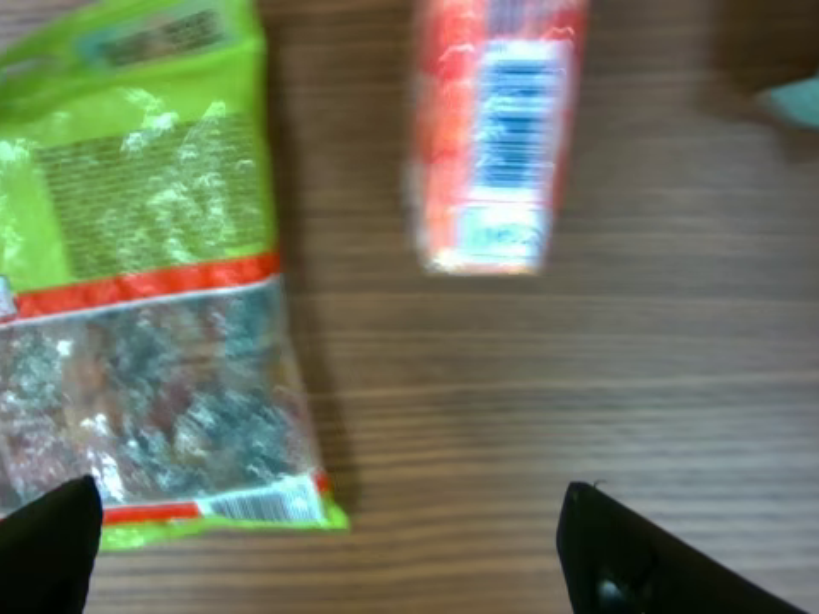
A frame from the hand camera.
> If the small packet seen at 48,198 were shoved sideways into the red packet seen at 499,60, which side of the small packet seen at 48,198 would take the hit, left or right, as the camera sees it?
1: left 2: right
2
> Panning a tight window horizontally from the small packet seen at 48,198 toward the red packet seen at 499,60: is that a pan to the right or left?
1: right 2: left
1
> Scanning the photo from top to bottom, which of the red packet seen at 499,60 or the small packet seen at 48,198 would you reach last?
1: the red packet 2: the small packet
2
